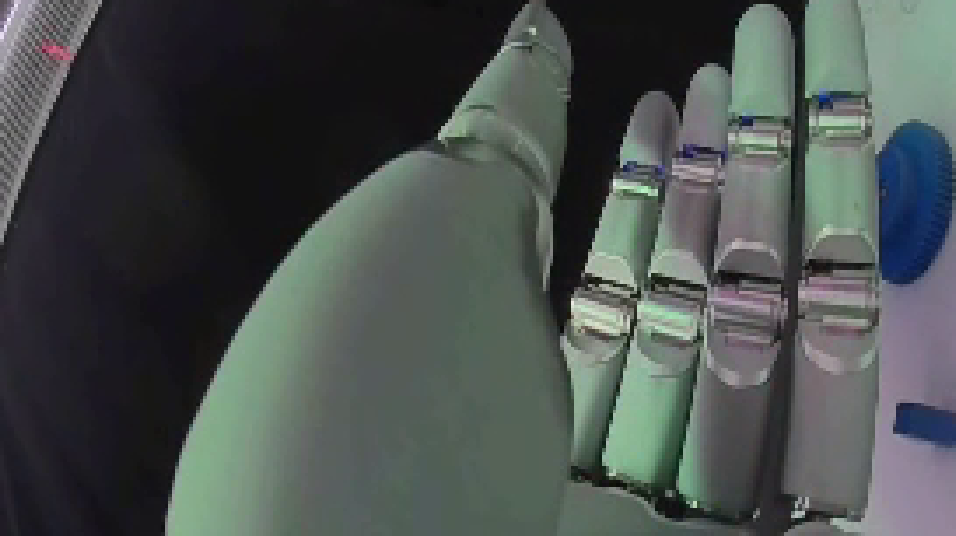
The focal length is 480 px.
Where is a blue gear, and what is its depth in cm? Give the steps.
Pixel: (915, 166)
Edges: (917, 124), (917, 275)
Apparent size = 275 - 124 = 151 px
Physical size ≈ 5.5 cm
Depth = focal length · physical size / apparent size = 480 · 5.5 / 151 = 17.5 cm
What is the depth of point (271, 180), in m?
0.670
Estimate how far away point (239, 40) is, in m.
0.750
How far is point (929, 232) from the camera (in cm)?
15.2
